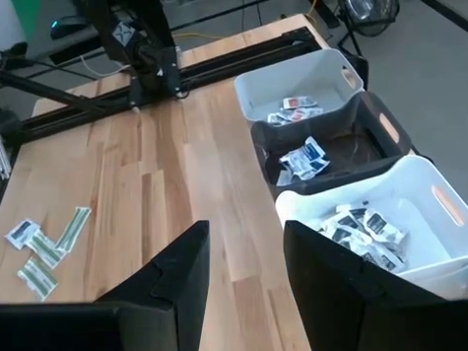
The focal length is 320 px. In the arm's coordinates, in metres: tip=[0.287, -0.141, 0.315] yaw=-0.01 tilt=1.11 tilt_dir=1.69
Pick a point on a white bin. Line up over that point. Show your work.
White bin: pixel (410, 193)
Where the gripper would land: below the picture
Error right in the picture ≈ 0.181 m
Error up in the picture ≈ 0.214 m
Picture right, in the arm's axes = (cos(yaw), sin(yaw)) = (cos(-0.01), sin(-0.01)) = (1.000, -0.010)
Picture up, in the arm's axes = (-sin(yaw), cos(yaw)) = (0.010, 1.000)
Move = error right · picture right + error up · picture up = 0.181 · (1.000, -0.010) + 0.214 · (0.010, 1.000) = (0.183, 0.212) m
Target = tip + move = (0.287, -0.141) + (0.183, 0.212) = (0.470, 0.071) m
Distance to move = √(0.183² + 0.212²) = 0.280 m
Already lined up (within 0.02 m)? 0.280 ≥ 0.02, so no
